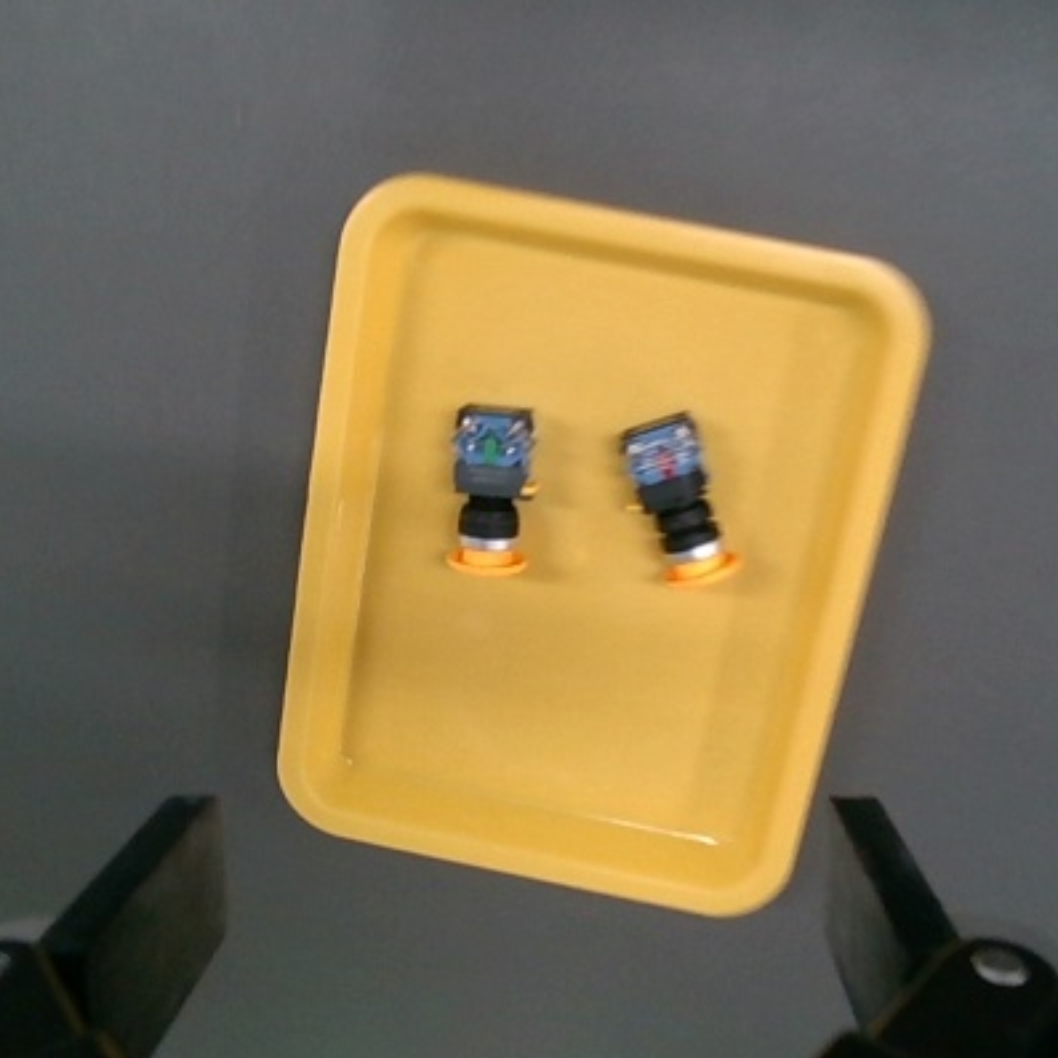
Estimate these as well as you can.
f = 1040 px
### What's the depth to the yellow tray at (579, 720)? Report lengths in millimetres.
Approximately 540 millimetres

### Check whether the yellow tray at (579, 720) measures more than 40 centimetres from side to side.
No

